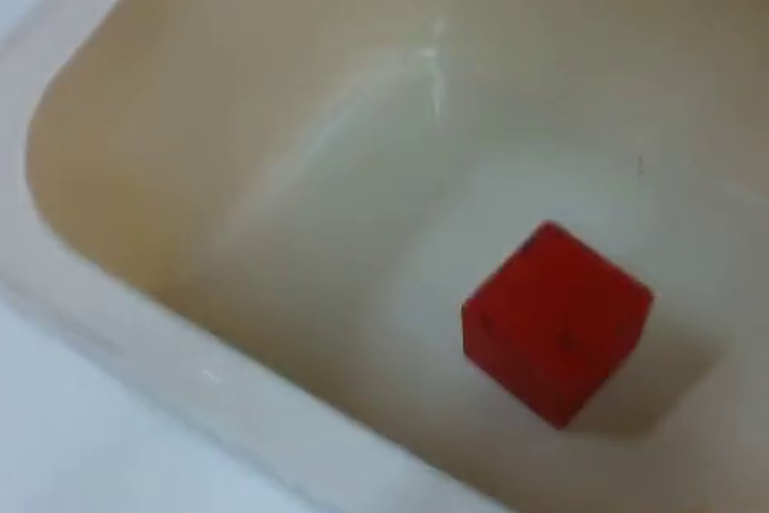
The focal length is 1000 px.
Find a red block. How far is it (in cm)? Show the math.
Location: (558, 321)
Endpoints: (502, 385), (604, 257)
Apparent size = sqrt((604 - 502)^2 + (385 - 257)^2) = 164 px
Real size ≈ 6.4 cm
Distance from the camera = focal length * real size / apparent size = 1000 * 6.4 / 164 = 39.0 cm
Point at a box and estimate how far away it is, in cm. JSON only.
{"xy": [250, 412], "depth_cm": 25.5}
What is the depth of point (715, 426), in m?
0.393
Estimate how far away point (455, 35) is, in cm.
45.9
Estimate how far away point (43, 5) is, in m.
0.320
